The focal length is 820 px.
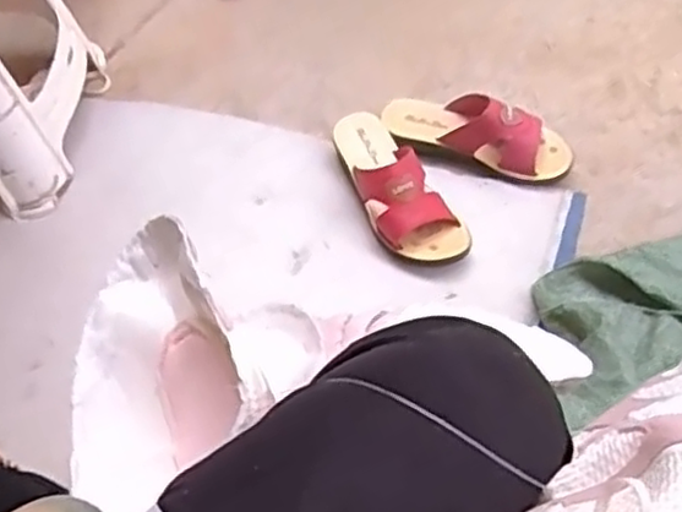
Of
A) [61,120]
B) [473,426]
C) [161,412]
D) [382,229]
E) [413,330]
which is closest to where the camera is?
[473,426]

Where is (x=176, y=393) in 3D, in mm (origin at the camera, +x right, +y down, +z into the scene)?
(-106, 89, 532)

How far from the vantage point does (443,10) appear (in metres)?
1.189

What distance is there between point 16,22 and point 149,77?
202 mm

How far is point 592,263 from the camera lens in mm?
855

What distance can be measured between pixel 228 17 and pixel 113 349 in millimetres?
791

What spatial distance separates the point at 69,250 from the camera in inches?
37.51

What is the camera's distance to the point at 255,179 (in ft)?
3.238

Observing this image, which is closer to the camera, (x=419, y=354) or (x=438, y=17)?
(x=419, y=354)

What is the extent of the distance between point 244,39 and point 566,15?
1.502 feet

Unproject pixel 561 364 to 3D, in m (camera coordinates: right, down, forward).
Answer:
(0.182, 0.089, 0.667)

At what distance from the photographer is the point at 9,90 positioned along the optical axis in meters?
0.905

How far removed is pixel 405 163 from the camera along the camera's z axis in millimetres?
875

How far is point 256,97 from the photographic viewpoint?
1.114 metres

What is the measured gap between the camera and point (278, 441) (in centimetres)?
35.5

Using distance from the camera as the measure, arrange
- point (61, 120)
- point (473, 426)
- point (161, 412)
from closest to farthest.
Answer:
point (473, 426), point (161, 412), point (61, 120)

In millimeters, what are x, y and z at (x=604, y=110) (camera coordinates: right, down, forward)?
(332, -183, 1018)

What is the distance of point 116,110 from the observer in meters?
1.065

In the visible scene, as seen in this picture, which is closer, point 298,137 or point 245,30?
point 298,137

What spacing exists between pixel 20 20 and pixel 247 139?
38.3 cm

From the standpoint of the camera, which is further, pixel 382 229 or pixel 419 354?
pixel 382 229

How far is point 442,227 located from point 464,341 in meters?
0.546

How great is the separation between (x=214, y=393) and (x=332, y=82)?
65.9 cm
